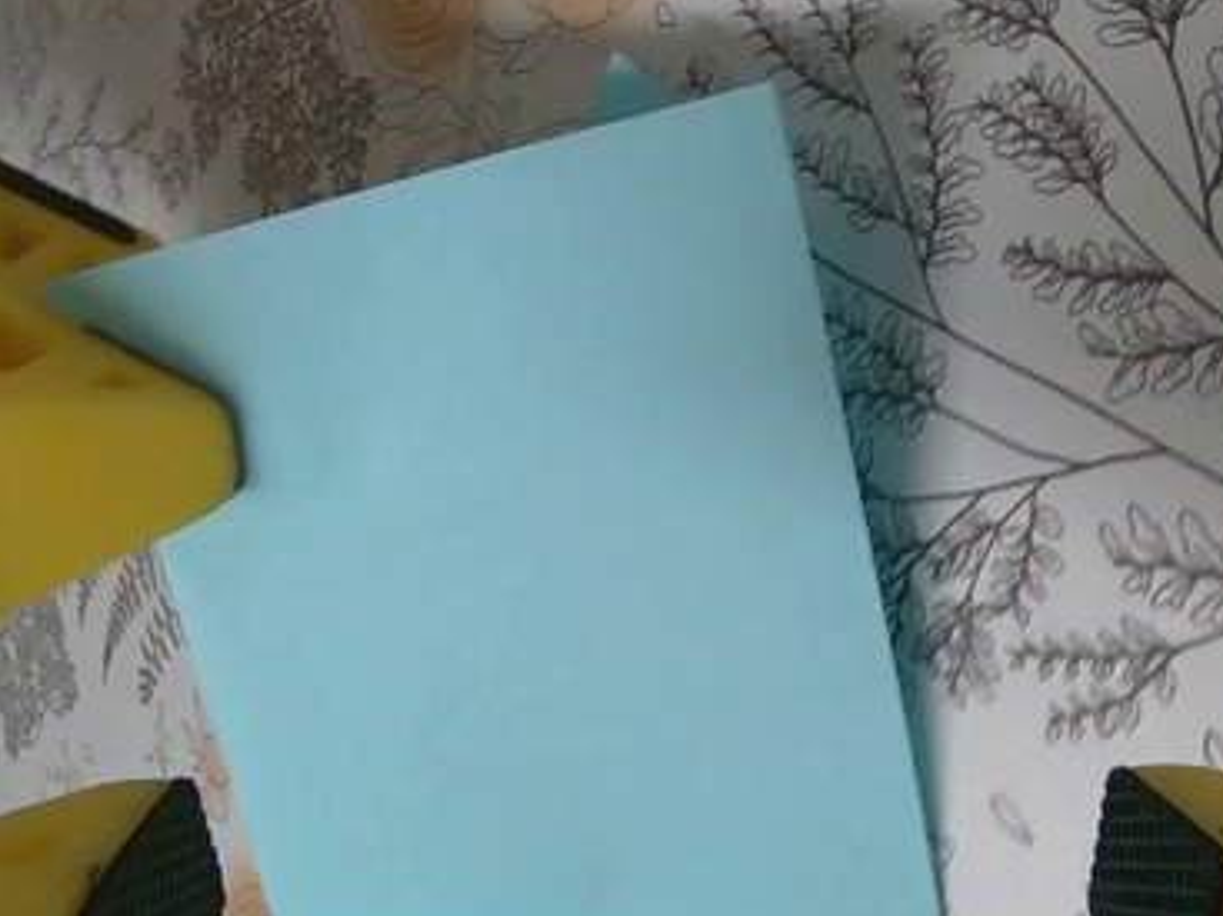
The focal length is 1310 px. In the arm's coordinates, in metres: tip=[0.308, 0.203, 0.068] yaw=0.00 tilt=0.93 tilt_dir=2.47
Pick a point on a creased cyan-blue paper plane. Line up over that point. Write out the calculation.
Creased cyan-blue paper plane: at (534, 614)
Going straight down, the gripper lands at: (1047, 716)
Offset right in the picture ≈ -0.054 m
Offset up in the picture ≈ 0.008 m
Picture right, in the arm's axes = (cos(yaw), sin(yaw)) = (cos(0.00), sin(0.00)) = (1.000, 0.000)
Picture up, in the arm's axes = (-sin(yaw), cos(yaw)) = (0.000, 1.000)
Move = offset right × picture right + offset up × picture up = -0.054 × (1.000, 0.000) + 0.008 × (0.000, 1.000) = (-0.054, 0.008) m
Target = tip + move = (0.308, 0.203) + (-0.054, 0.008) = (0.254, 0.211) m
Length of the move = √((-0.054)² + 0.008²) = 0.055 m
Lined up before the move (within 0.02 m)? 0.055 ≥ 0.02, so no
